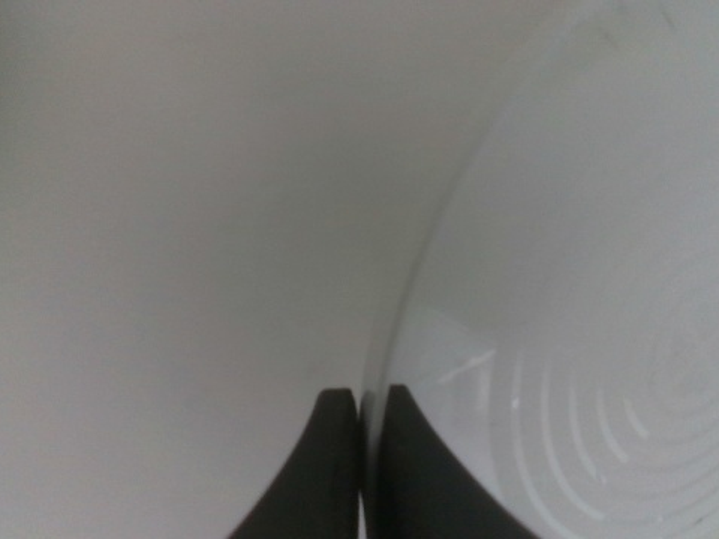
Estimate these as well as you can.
| the spot at column 128, row 81 depth from viewpoint | 17.6cm |
| viewer distance to the spot at column 208, row 134 | 18.2cm |
| farther from viewpoint the spot at column 120, row 80 vs the spot at column 712, row 333 | the spot at column 120, row 80 |
| camera range to the spot at column 553, row 460 | 12.9cm |
